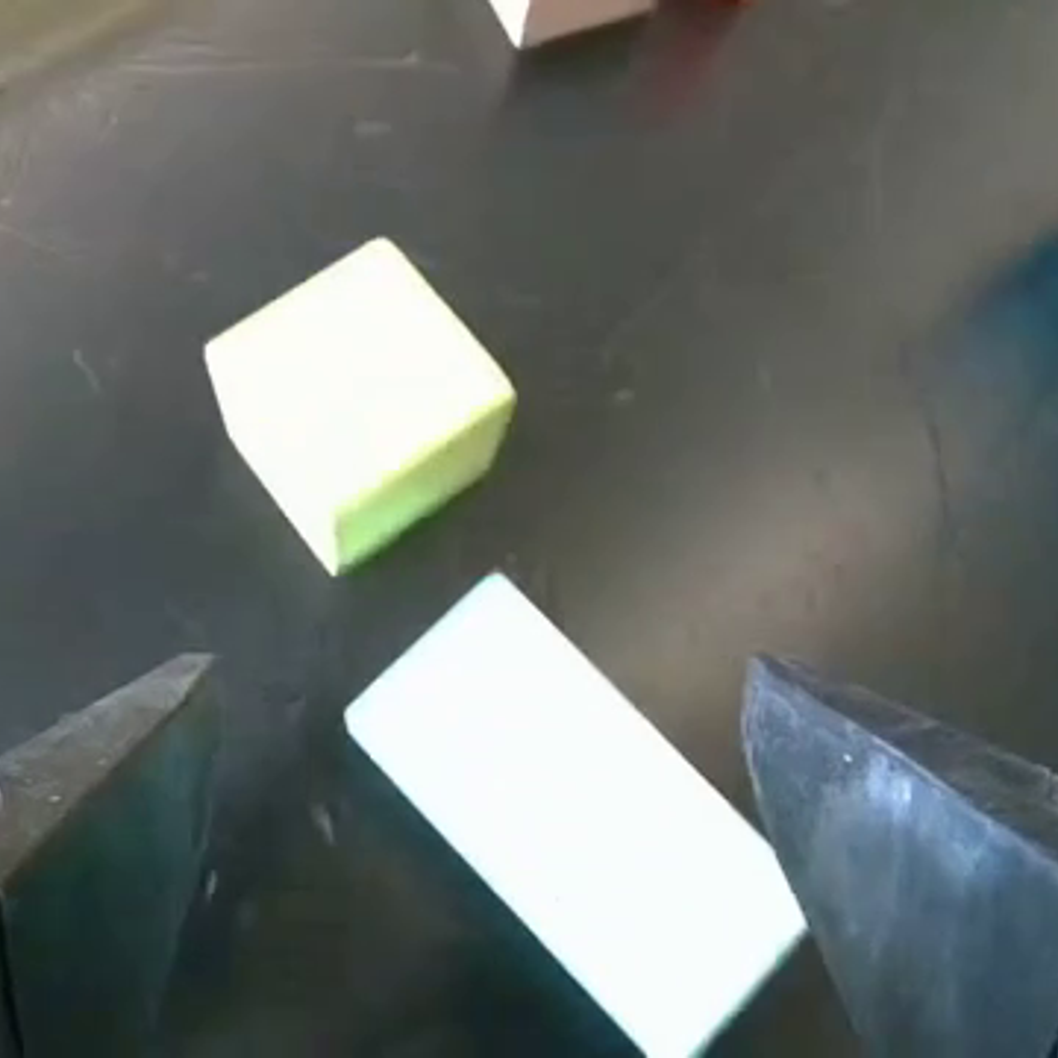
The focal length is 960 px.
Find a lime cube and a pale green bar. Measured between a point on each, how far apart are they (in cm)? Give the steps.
Lime cube: at (360, 398), depth ≈ 12.1 cm
Pale green bar: at (571, 809), depth ≈ 12.4 cm
Gap in the image plane ≈ 6.0 cm
Depth gap = 12.4 - 12.1 = 0.3 cm
Straight-line distance = √(gap in the image plane² + depth gap²) = √(6.0² + 0.3²) = 6.0 cm
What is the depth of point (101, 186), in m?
0.16
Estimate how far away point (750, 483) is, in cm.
15.4
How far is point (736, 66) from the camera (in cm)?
17.8
